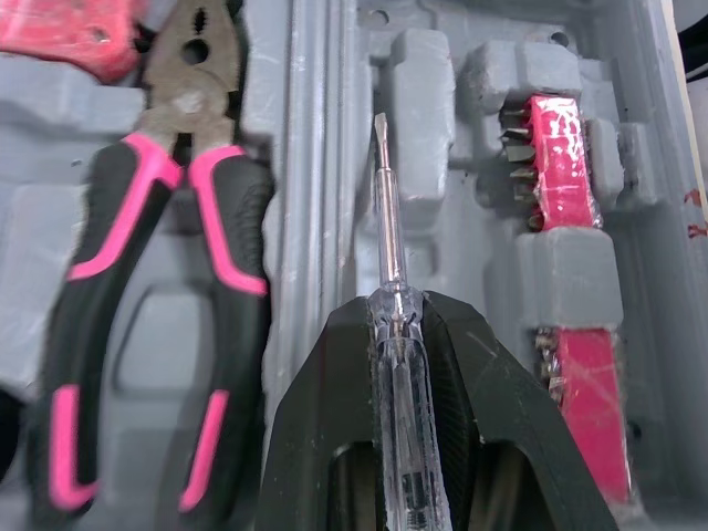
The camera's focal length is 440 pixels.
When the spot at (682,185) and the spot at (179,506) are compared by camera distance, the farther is the spot at (682,185).
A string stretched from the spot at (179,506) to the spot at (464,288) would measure 3.8 in.
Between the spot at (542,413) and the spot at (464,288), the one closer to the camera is the spot at (542,413).
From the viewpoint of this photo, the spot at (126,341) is 4.6 in away.
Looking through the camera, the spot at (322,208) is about 5.0 in away.
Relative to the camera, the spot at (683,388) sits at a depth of 5.1 in.
